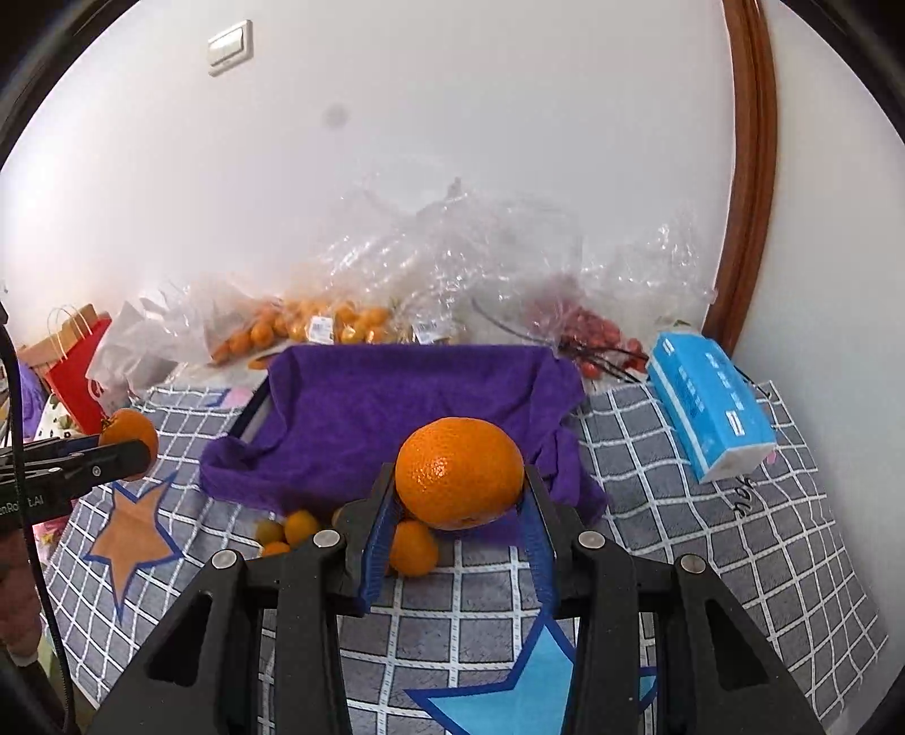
**Question:** For someone standing behind the camera and facing the same way, is the blue tissue pack to their right or left of the orange at (460, 470)?
**Answer:** right

**Question:** If each had a box made to fit it snugly and you swapped their boxes, which would not fit in its new box, the orange at (460, 470) or the blue tissue pack?
**Answer:** the blue tissue pack

**Question:** On a mirror-reversed display of this view, which side of the orange at (460, 470) would the blue tissue pack show up on, left or right?
**Answer:** left

**Question:** For a product photo, which of the orange at (460, 470) or the blue tissue pack would fit in the smaller light tent?
**Answer:** the orange

